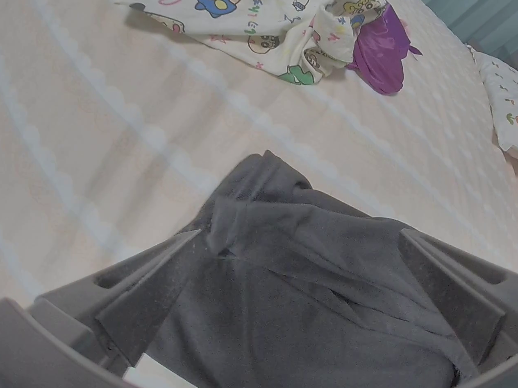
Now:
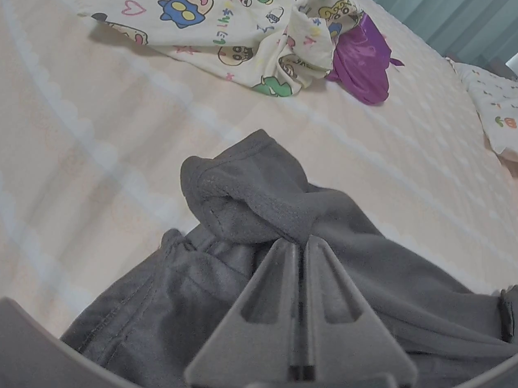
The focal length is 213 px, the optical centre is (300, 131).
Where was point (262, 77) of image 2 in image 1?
[288, 67]
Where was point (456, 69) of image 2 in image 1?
[476, 59]
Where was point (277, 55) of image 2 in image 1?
[302, 45]
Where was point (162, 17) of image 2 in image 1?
[196, 7]
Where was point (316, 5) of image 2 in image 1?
[341, 0]
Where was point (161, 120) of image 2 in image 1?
[200, 105]
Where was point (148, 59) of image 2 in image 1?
[184, 46]
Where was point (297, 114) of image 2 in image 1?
[317, 102]
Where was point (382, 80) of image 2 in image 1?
[398, 72]
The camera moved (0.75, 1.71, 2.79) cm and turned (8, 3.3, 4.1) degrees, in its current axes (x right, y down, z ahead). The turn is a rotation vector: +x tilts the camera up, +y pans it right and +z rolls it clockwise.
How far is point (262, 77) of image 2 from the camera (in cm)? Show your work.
Same point in image 1: (288, 67)
Lens distortion: small
Corrected for the turn = (288, 67) rotated by (-8, -3.3, -4.1) degrees = (273, 99)
Disparity in y = 99 - 77 = 22 px
Pixels from centre = 99 - 131 = -32 px
Depth = (focal length × move down - pixels from centre × move ahead) / disparity = (213 × 1.71 - (-32) × 2.79) / 22 = (364.23 - (-89.28)) / 22 = 453.51 / 22 = 20.6 cm
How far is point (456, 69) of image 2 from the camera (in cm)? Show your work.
Same point in image 1: (476, 59)
Lens distortion: too large to triangulate
Depth ≈ 87.2 cm
